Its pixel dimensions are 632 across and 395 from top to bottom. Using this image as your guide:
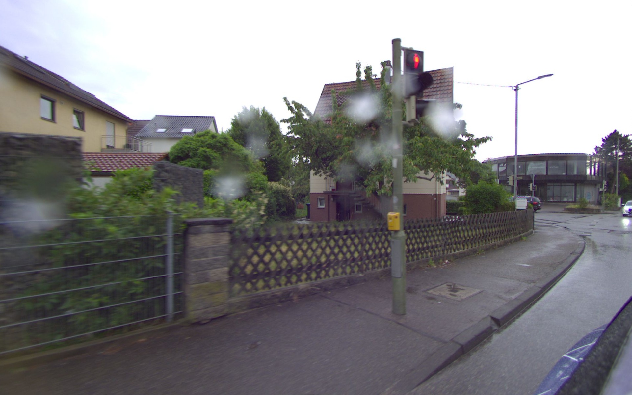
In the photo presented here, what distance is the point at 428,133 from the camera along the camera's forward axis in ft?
40.9

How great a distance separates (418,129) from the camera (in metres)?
12.5

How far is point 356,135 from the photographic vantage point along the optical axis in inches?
541

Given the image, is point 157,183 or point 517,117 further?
point 517,117

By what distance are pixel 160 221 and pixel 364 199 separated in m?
15.5

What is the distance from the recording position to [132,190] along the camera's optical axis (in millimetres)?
3513

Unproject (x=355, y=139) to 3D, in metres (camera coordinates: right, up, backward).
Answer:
(1.77, 2.11, -13.13)

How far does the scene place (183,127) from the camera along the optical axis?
3630 cm

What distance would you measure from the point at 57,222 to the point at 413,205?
1623cm

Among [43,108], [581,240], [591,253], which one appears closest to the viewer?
[591,253]

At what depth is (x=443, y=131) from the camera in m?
12.2

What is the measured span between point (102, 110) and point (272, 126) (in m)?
12.3

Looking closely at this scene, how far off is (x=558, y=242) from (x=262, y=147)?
64.5 ft

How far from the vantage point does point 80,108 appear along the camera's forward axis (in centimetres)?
2132

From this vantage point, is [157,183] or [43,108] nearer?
[157,183]

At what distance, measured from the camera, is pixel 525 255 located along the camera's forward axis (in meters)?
7.69

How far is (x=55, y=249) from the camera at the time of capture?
2956mm

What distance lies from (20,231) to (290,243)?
21.5 feet

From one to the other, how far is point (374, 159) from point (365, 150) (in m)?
0.95

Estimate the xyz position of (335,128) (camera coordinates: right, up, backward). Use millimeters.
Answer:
(924, 2445, -12815)

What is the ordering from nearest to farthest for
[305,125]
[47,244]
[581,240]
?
1. [47,244]
2. [581,240]
3. [305,125]

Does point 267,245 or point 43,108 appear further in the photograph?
point 43,108

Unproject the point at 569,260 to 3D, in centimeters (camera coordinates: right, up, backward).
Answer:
(575, -143, -729)
